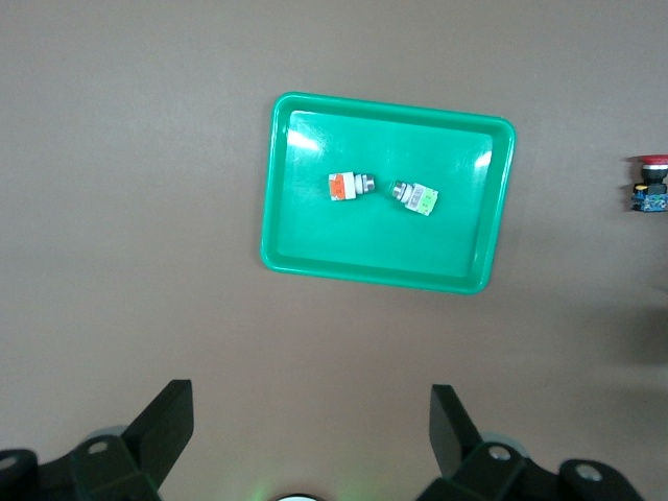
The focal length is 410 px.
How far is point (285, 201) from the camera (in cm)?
60.2
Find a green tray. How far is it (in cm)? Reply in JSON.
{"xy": [365, 239], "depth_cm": 61.1}
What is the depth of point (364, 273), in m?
0.60
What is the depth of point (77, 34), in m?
0.56
